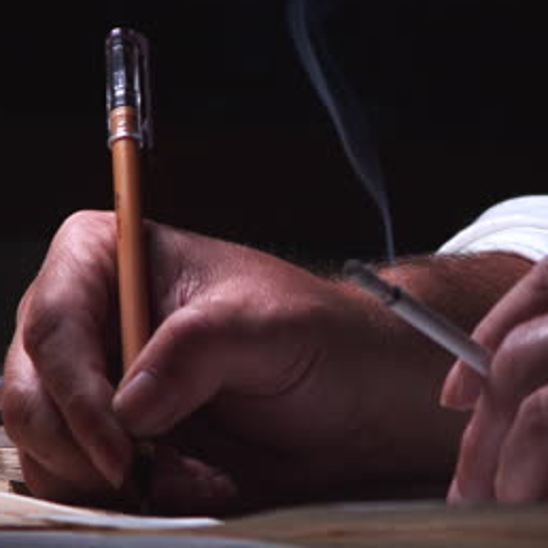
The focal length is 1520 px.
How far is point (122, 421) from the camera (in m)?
0.404
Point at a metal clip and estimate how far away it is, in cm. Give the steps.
Location: (128, 88)
Edge pixels: (124, 28), (141, 147)
Size in pixels = √((141 − 124)² + (147 − 28)²) = 120 px
Actual size ≈ 3.8 cm
Distance from the camera = focal length × actual size ÷ size in pixels = 1520 × 3.8 ÷ 120 = 48.1 cm
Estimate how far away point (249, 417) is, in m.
0.456
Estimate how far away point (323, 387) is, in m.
0.448
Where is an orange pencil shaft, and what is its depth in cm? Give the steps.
Location: (130, 243)
Edge pixels: (124, 107), (132, 364)
Size in pixels = √((132 − 124)² + (364 − 107)²) = 257 px
Actual size ≈ 7.5 cm
Distance from the camera = focal length × actual size ÷ size in pixels = 1520 × 7.5 ÷ 257 = 44.4 cm
